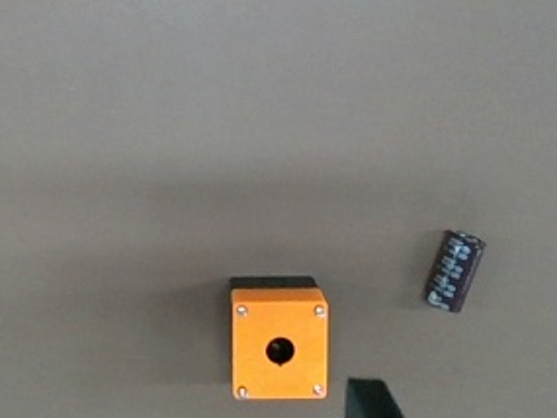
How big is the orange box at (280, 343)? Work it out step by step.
Real span ≈ 9.3 cm
Opposite edges: (280, 278), (280, 397)
Apparent span = 397 − 278 = 119 px
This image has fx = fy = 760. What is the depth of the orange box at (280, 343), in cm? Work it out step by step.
Depth = focal length × real span / apparent span = 760 × 9.3 / 119 = 59.4 cm
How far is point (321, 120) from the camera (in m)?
0.622
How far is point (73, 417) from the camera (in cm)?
65.5
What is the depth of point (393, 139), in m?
0.623
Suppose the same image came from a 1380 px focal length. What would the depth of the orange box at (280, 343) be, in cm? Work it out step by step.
Depth = focal length × real span / apparent span = 1380 × 9.3 / 119 = 107.8 cm
